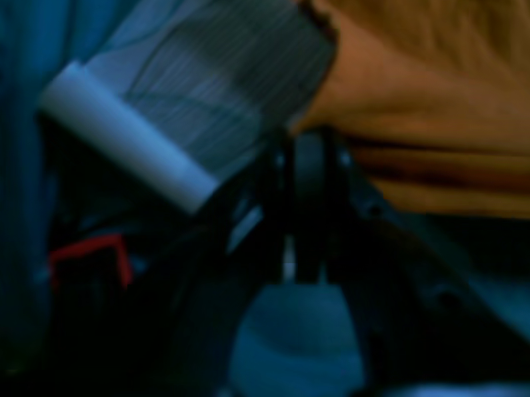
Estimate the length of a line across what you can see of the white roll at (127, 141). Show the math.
Actual size ~ 2.0 cm
Opposite edges: (111, 161), (146, 120)
Size in the image = sqrt((146 - 111)**2 + (161 - 120)**2) = 54 px
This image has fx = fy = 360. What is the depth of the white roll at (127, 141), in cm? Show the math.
Distance from the camera = focal length * actual size / size in the image = 360 * 2.0 / 54 = 13.3 cm
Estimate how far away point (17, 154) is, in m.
0.13
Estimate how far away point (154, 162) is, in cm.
13.8
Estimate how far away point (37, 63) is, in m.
0.14
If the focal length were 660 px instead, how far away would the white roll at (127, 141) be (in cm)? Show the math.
Distance from the camera = focal length * actual size / size in the image = 660 * 2.0 / 54 = 24.4 cm
